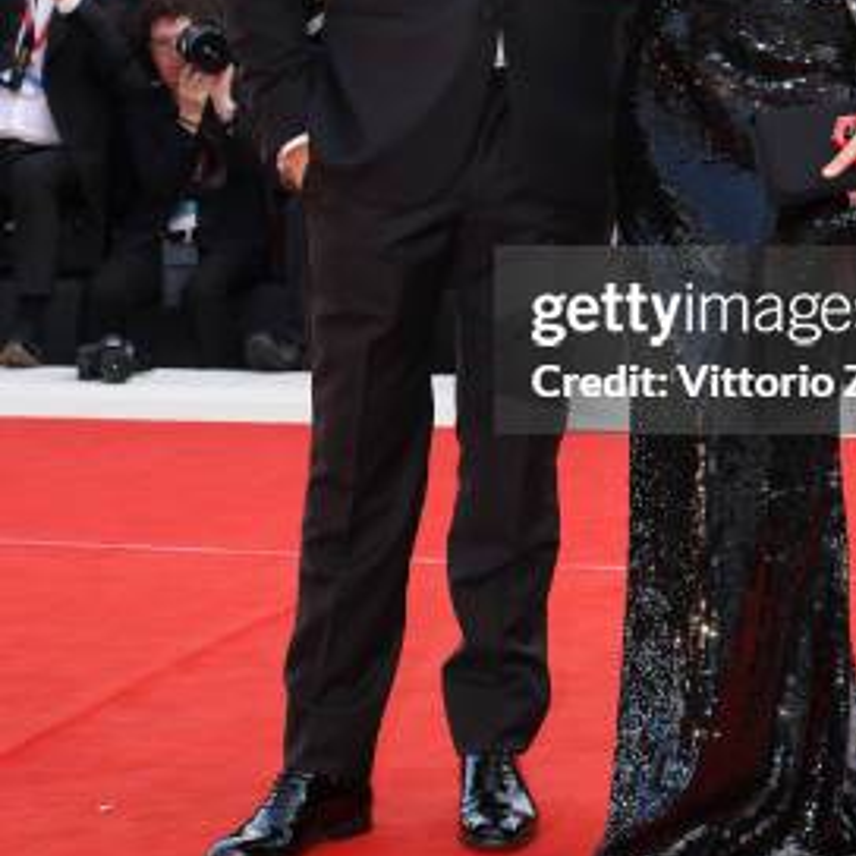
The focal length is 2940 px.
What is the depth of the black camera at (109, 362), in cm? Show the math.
Opposite edges: (76, 360), (142, 360)
True size ≈ 15.5 cm
Size in the image = 142 − 76 = 66 px
Distance = focal length × true size / size in the image = 2940 × 15.5 / 66 = 690.5 cm
